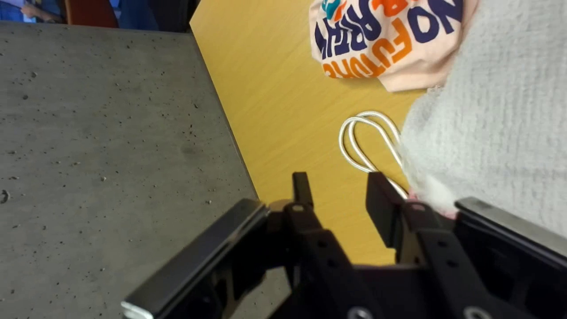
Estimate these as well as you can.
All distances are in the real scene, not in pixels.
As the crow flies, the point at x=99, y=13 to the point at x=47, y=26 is 1858 millimeters.
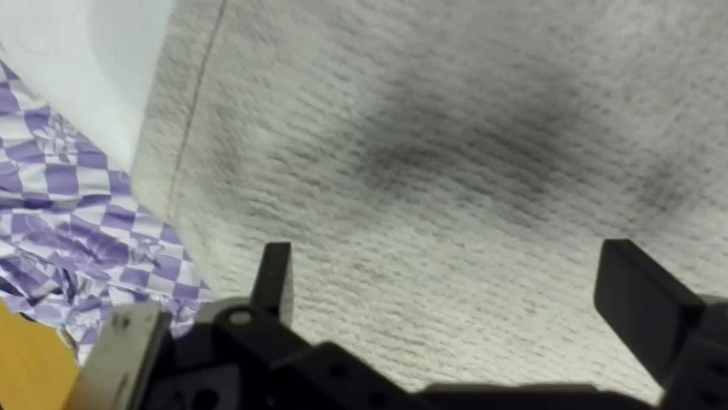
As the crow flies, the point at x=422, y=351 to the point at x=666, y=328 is 99 millimeters.
